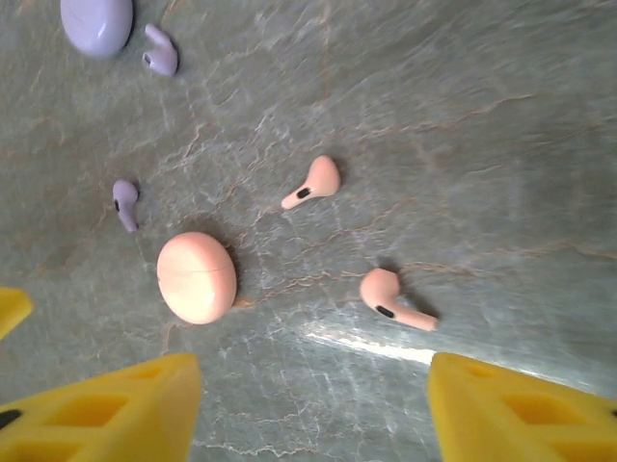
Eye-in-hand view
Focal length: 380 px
Operator: Determine whether the gripper, moving straight ahead, would come within 2 inches of the lilac earbud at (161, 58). Is it so? Answer yes or no.
Robot: No
Operator: If you had to move the round lilac case at (97, 26) by hand to line it up with the gripper, which sideways direction in the image would you move it?
Robot: Right
Operator: So if the arm pushes the gripper 8.9 inches forward, do the fingertips end up past the round lilac case at (97, 26) or not? Answer yes or no.
Robot: Yes
Operator: The gripper should steer clear of the round lilac case at (97, 26). Does that mean moving down or up in the image?
Robot: Down
